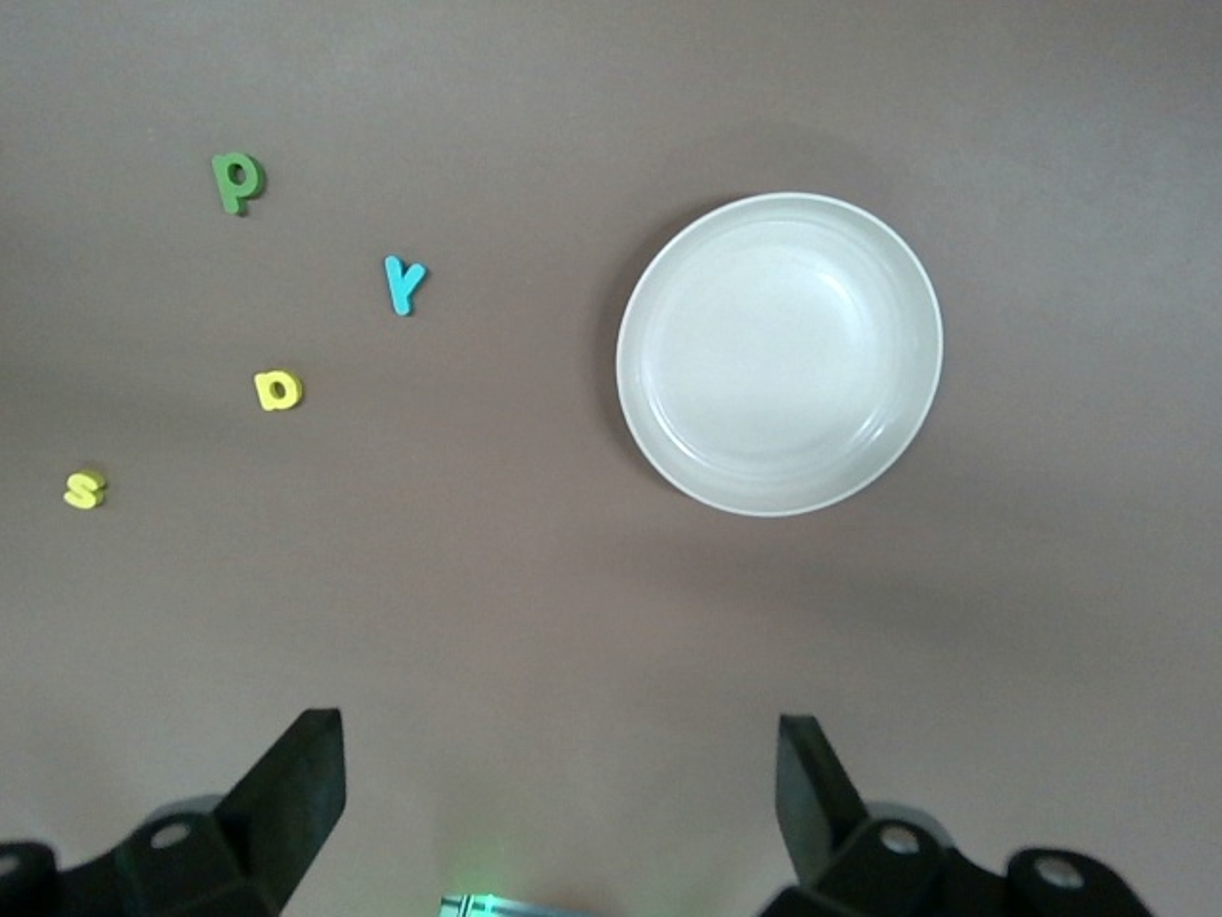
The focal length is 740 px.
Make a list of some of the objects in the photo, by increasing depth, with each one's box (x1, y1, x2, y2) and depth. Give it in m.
1. teal plastic object: [212, 153, 265, 216], 0.431 m
2. teal plastic object: [384, 254, 428, 317], 0.447 m
3. white plate: [617, 193, 941, 516], 0.464 m

